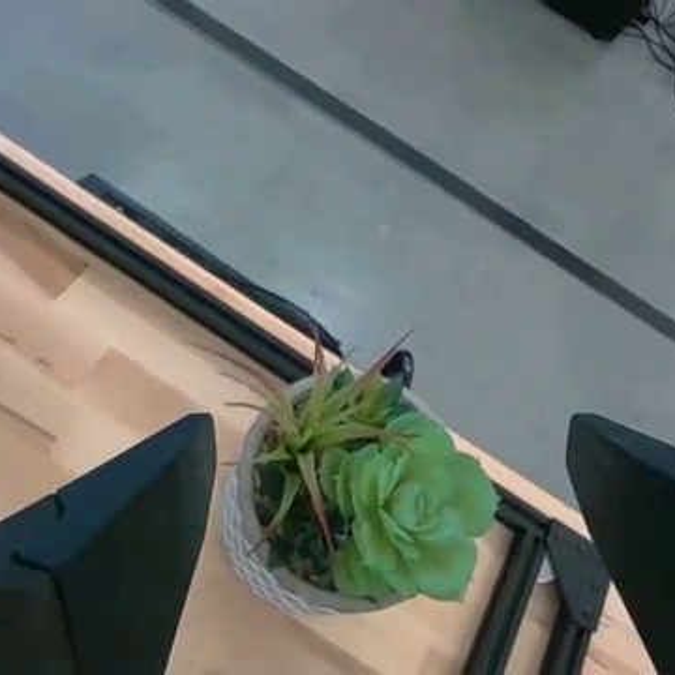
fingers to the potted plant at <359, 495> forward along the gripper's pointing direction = 15.5 centimeters
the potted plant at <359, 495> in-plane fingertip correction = Left: 0.7 centimeters, down: 12.3 centimeters
